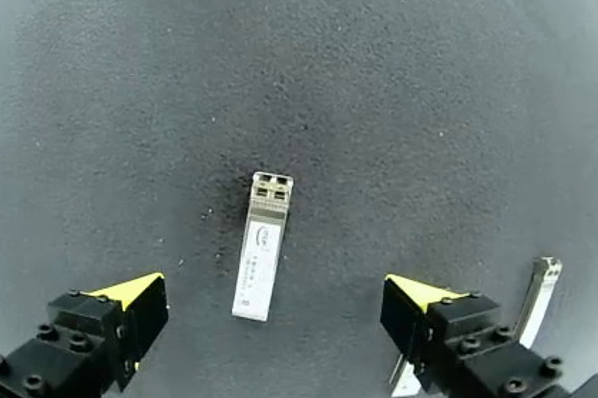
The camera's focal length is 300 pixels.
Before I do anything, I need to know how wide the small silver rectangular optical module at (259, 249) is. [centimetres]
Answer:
Somewhere near 1.4 cm.
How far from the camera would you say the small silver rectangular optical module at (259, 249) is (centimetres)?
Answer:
It's roughly 10.7 cm from the lens.
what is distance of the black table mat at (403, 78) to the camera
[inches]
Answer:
I'd say 4.5 in.
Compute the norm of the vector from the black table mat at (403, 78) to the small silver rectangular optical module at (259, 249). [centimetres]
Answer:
Around 9.1 cm, point to point.
